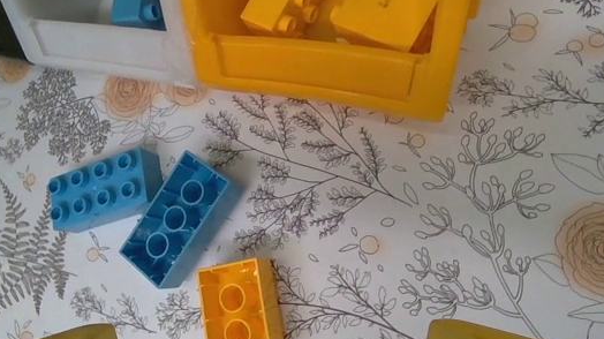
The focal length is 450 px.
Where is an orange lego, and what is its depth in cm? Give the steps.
Location: (244, 333)
Edge pixels: (203, 321), (278, 310)
Size in the image = sqrt((278 - 203)**2 + (321 - 310)**2) = 76 px
Actual size ~ 3.5 cm
Depth = focal length * actual size / size in the image = 450 * 3.5 / 76 = 20.7 cm
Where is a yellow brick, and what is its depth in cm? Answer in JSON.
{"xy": [280, 9], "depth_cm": 21.7}
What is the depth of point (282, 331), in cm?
21.7
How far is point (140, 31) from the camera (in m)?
0.23
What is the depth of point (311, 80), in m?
0.20
